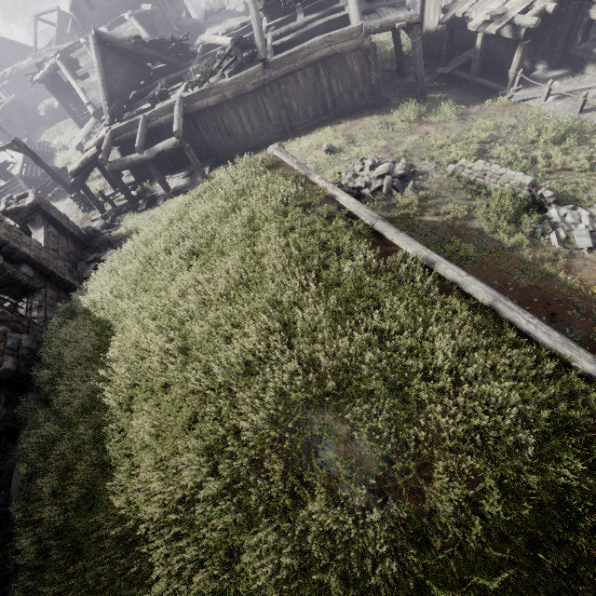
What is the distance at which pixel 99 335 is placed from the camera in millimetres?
5008

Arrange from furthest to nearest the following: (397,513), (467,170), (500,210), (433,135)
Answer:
(433,135) > (467,170) > (500,210) > (397,513)

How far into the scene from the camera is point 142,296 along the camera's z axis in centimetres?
484

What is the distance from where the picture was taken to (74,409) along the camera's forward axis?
4.27 m

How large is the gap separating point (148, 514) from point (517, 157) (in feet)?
46.0

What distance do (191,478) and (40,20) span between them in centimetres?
6634

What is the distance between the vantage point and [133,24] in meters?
25.1

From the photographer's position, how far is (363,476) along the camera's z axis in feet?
8.93

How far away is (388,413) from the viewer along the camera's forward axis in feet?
9.91

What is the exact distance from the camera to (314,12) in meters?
17.4

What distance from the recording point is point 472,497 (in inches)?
100

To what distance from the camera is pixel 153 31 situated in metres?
29.6

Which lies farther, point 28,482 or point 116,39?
point 116,39

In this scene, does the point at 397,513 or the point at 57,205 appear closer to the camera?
the point at 397,513

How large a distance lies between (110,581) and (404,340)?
393 centimetres

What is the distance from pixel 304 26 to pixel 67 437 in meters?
21.0

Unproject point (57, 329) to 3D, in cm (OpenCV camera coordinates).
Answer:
(-502, 65, 621)

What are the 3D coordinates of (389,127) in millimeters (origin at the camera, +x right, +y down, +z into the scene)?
(4377, -8154, 14219)

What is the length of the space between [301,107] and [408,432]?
1690 cm

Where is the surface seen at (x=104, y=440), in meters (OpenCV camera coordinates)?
(-2.42, 1.79, 3.74)

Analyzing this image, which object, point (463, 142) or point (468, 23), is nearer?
point (463, 142)

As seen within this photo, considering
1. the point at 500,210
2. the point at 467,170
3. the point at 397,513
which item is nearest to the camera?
the point at 397,513

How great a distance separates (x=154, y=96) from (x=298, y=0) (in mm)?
11358
